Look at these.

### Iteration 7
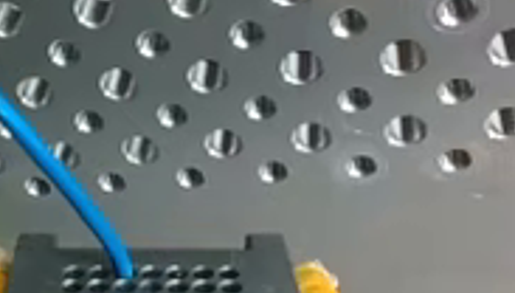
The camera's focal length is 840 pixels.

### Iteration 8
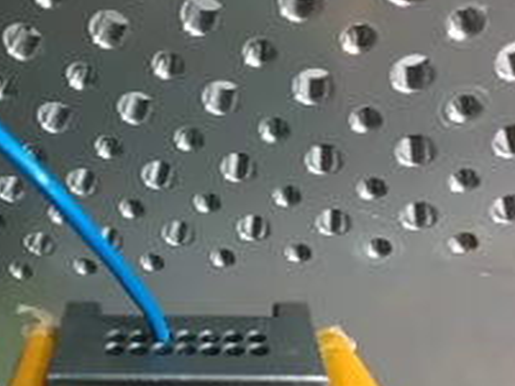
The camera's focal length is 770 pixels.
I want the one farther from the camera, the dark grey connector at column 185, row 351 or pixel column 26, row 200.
Pixel column 26, row 200.
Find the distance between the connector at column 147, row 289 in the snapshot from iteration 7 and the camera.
5.0 in.
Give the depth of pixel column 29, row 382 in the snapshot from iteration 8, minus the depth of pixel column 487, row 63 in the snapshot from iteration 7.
-2.2 in.
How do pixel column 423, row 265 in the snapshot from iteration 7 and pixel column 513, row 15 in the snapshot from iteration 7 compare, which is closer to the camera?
Pixel column 513, row 15 in the snapshot from iteration 7.
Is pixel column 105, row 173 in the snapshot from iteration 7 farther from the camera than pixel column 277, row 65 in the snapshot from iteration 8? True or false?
True.
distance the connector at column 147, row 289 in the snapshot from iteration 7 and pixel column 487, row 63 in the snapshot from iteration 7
3.5 in.
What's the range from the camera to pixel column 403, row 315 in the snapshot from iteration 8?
8.5 in.
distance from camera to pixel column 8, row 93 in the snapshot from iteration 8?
6.9 in.
